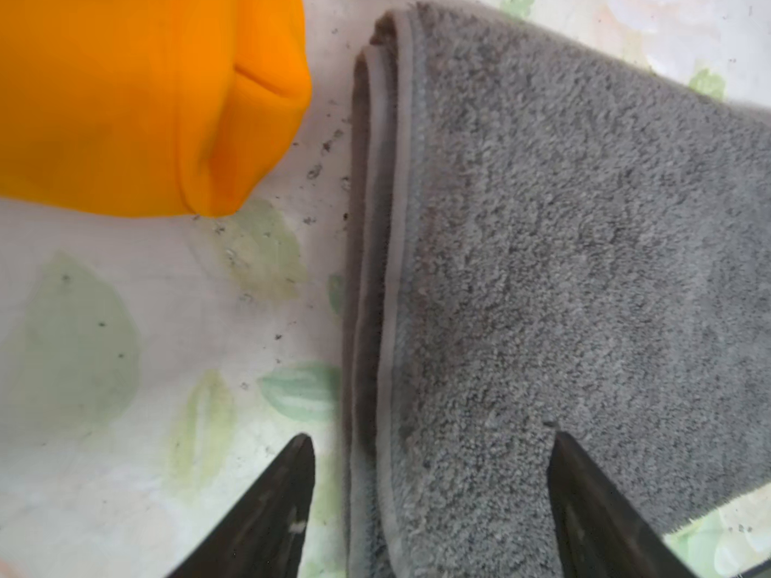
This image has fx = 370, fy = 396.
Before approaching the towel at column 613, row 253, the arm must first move 7.2cm right and 2.1cm up.
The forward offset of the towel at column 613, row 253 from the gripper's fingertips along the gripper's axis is 6.6cm.
